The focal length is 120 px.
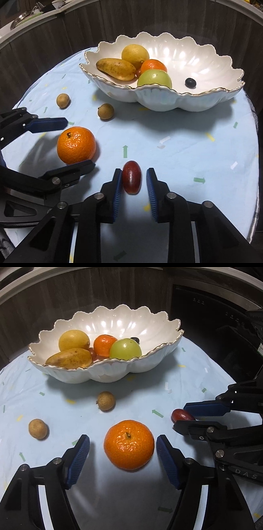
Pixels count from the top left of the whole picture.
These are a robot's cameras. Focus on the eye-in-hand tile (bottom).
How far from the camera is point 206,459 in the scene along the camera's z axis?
11.2 centimetres

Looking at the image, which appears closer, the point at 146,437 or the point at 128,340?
the point at 146,437

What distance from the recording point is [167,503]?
86 millimetres

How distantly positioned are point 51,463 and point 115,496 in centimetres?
7.0

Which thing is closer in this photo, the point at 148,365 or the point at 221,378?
the point at 148,365

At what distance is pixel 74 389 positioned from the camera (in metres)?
0.175

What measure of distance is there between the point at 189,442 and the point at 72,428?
14.1 cm

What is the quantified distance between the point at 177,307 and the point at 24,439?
2.701ft

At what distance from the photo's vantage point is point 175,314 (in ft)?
1.898

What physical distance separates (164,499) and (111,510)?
5.3 centimetres

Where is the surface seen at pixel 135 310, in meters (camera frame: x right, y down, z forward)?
(0.015, -0.229, 0.266)

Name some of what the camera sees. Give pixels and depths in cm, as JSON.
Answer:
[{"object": "worktop", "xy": [134, 500], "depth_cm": 9.0}]

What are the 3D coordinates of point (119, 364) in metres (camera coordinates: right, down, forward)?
(-0.011, -0.033, 0.114)

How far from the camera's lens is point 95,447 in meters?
0.125

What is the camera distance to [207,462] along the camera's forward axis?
0.110 metres

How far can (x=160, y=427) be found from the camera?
0.460 feet

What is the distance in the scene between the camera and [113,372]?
12.6 cm

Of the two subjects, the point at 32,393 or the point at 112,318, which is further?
the point at 112,318
